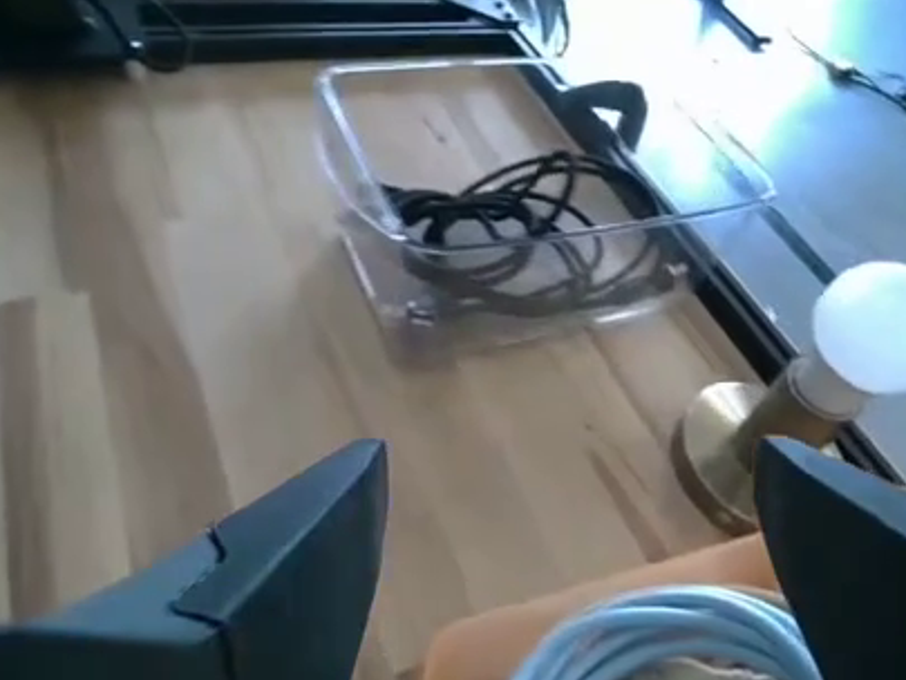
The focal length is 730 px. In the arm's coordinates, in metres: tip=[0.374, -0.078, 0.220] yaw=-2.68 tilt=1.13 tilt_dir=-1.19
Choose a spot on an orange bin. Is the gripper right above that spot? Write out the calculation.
Orange bin: pixel (479, 652)
Spot straight below the gripper: below the picture
Error right in the picture ≈ 0.006 m
Error up in the picture ≈ 0.034 m
Picture right, in the arm's axes = (cos(yaw), sin(yaw)) = (cos(-2.68), sin(-2.68)) = (-0.895, -0.445)
Picture up, in the arm's axes = (-sin(yaw), cos(yaw)) = (0.445, -0.895)
Move = error right · picture right + error up · picture up = 0.006 · (-0.895, -0.445) + 0.034 · (0.445, -0.895) = (0.010, -0.033) m
Target = tip + move = (0.374, -0.078) + (0.010, -0.033) = (0.384, -0.111) m
Length of the move = √(0.010² + (-0.033)²) = 0.034 m
Lined up (within 0.02 m)? 0.034 ≥ 0.02, so no
